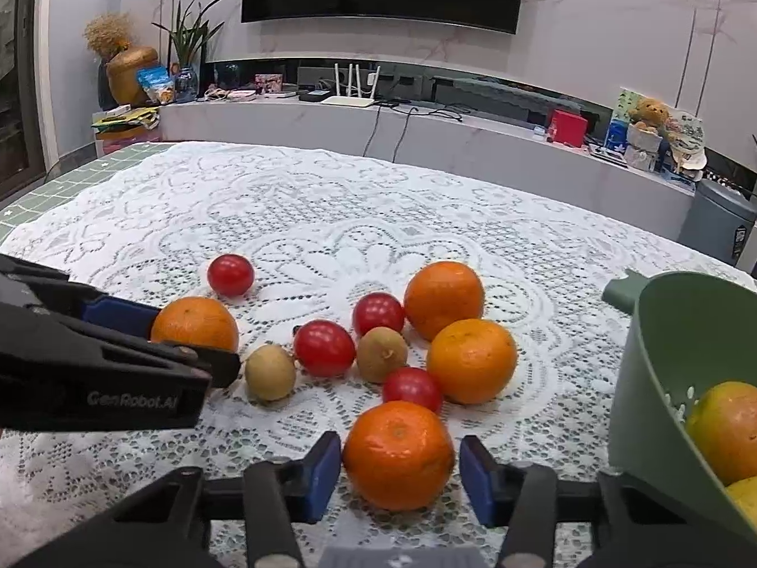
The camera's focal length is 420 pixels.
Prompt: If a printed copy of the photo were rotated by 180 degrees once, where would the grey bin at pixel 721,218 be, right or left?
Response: left

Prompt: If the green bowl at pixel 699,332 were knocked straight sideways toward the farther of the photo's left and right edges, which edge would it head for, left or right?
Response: left

